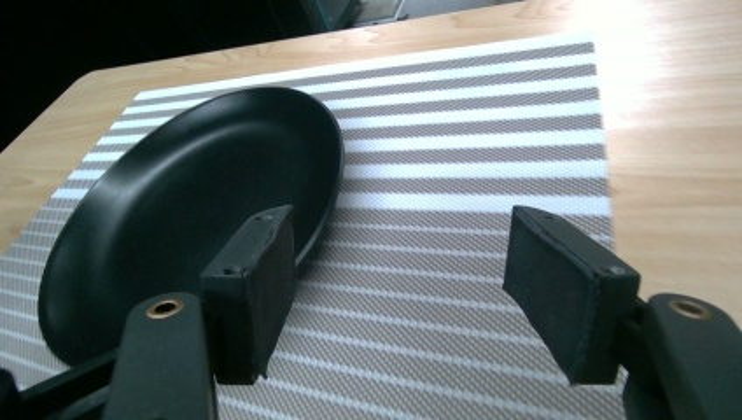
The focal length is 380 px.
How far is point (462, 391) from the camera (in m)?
0.15
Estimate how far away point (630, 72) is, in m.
0.22
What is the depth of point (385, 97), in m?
0.28
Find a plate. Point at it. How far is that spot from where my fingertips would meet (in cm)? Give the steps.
Where the fingertips would meet: at (400, 231), depth ~ 11.2 cm
Plate: at (244, 156), depth ~ 28.0 cm
Forward = object depth - fingertip depth = 28.0 - 11.2 = 16.8 cm
Right of the fingertips ~ -10.2 cm
Down from the fingertips ~ -4.6 cm
Straight-line distance = sqrt(forward**2 + right**2 + down**2) = sqrt(16.8**2 + (-10.2)**2 + (-4.6)**2) = 20.2 cm
